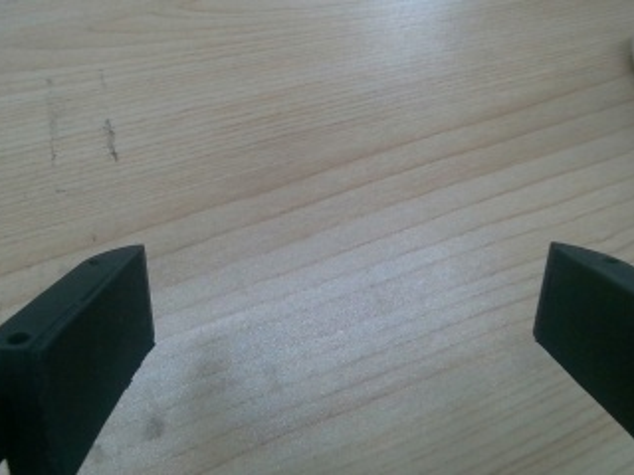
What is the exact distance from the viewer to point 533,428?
11.6cm

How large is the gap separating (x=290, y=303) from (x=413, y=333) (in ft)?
0.121

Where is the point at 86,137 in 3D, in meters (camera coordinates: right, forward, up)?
(-0.085, 0.154, 0.037)

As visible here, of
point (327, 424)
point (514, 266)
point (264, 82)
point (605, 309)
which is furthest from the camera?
point (264, 82)

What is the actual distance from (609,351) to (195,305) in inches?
4.01

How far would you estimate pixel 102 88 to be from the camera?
164 mm

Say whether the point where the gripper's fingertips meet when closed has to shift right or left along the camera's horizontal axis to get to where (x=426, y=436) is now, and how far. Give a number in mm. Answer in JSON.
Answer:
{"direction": "right", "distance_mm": 24}

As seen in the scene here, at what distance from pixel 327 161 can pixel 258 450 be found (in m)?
0.094

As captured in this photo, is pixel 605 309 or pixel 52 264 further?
pixel 52 264

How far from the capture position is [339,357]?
0.403 ft

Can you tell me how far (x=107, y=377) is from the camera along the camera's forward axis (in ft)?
0.242

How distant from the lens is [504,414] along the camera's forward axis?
117 millimetres

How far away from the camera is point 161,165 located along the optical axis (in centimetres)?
14.9

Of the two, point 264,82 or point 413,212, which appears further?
point 264,82

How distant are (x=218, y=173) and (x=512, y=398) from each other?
11.4 centimetres

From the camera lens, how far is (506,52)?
177 millimetres

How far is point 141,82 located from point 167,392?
0.388 feet

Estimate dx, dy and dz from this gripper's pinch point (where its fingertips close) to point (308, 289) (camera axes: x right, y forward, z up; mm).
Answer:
(-7, 17, -9)

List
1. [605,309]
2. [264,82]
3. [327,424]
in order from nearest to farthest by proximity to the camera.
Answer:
[605,309], [327,424], [264,82]

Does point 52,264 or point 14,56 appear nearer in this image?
point 52,264

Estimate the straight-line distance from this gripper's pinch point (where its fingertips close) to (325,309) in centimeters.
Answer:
2.1

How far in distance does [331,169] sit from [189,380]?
3.24 inches

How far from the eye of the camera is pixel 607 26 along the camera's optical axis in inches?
7.27

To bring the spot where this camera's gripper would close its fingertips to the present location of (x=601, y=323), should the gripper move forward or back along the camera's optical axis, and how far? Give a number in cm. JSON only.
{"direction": "back", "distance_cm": 3.4}

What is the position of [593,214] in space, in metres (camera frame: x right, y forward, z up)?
(0.091, 0.145, 0.008)

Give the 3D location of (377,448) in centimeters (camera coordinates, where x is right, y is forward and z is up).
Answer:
(1.6, 11.3, -5.5)

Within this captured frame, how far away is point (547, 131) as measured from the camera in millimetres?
159
